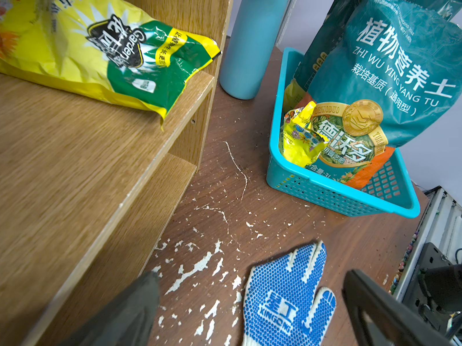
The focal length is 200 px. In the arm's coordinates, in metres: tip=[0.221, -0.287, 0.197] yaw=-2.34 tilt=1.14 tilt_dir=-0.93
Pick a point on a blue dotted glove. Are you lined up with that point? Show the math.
Blue dotted glove: pixel (285, 320)
Spot straight below the gripper: (197, 307)
Offset right in the image ≈ 0.113 m
Offset up in the image ≈ -0.012 m
Image right, in the arm's axes = (cos(yaw), sin(yaw)) = (cos(-2.34), sin(-2.34)) = (-0.696, -0.718)
Image up, in the arm's axes = (-sin(yaw), cos(yaw)) = (0.718, -0.696)
Move = offset right * image right + offset up * image up = 0.113 * (-0.696, -0.718) + (-0.012) * (0.718, -0.696) = (-0.087, -0.073) m
Target = tip + move = (0.221, -0.287) + (-0.087, -0.073) = (0.134, -0.360) m
Length of the move = sqrt((-0.087)^2 + (-0.073)^2) = 0.114 m
Lined up (within 0.02 m)? 0.114 >= 0.02, so no
